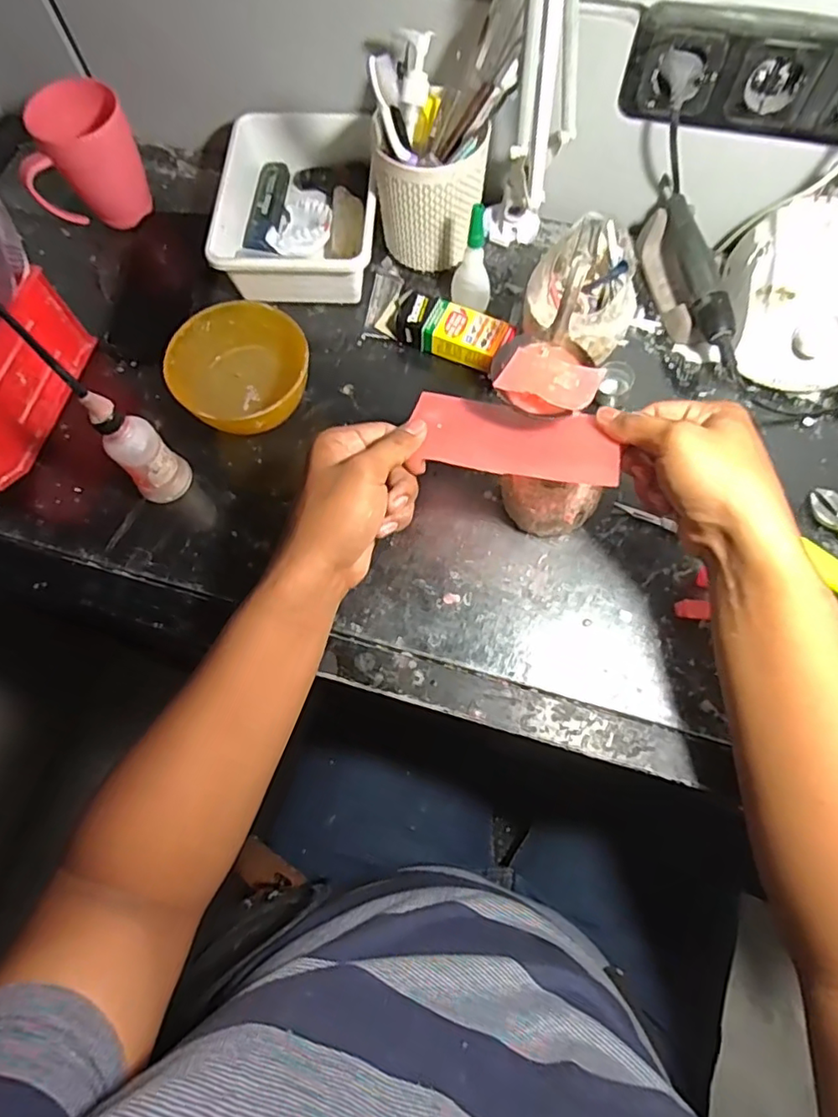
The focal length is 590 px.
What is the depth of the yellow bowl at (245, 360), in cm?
49.4
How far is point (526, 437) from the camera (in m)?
0.403
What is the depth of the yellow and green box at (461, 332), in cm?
53.1
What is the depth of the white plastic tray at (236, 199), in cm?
56.3
